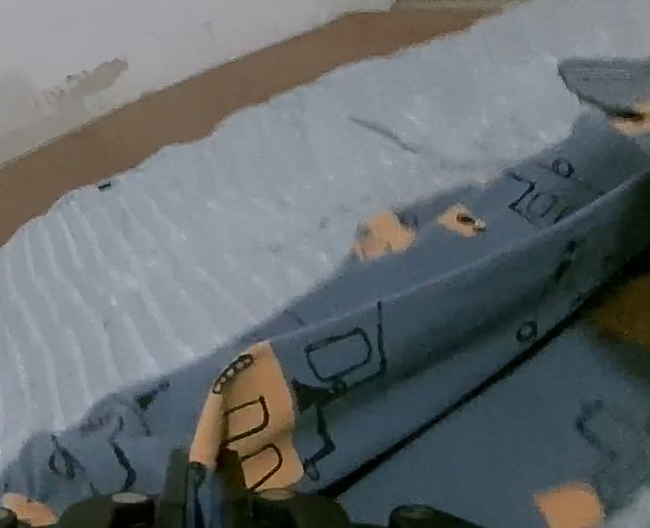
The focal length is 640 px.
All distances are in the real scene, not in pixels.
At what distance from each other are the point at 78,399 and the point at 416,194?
249 millimetres

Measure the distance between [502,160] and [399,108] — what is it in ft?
0.474

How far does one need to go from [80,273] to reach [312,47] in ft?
3.234

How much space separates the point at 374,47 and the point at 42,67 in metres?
0.709

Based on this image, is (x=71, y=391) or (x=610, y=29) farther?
(x=610, y=29)

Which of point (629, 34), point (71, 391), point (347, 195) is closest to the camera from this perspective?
point (71, 391)

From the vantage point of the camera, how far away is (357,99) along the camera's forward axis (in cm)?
59.7

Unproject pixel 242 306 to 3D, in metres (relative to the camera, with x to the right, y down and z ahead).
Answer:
(-0.045, 0.023, 0.353)

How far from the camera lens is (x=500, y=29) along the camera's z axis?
72.6 cm

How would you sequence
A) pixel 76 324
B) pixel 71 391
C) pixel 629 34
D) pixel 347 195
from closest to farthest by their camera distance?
1. pixel 71 391
2. pixel 76 324
3. pixel 347 195
4. pixel 629 34

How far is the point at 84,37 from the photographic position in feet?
4.208

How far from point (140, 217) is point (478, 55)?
15.13 inches

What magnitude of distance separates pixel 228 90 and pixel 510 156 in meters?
0.835

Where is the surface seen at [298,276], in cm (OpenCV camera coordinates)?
(-1.5, 0.7, 36.9)

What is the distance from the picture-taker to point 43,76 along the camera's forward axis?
4.147ft

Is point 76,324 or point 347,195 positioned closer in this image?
point 76,324

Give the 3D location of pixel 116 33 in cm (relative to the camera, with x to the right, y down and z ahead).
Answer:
(-44.5, -52.6, 131.4)

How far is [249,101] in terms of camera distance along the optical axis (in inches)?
41.42

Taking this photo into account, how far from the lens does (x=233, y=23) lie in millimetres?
1439

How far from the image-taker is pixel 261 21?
147.2 centimetres

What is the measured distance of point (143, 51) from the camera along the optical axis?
1357 millimetres

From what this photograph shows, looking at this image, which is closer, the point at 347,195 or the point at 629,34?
the point at 347,195

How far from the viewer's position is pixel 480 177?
1.373 ft
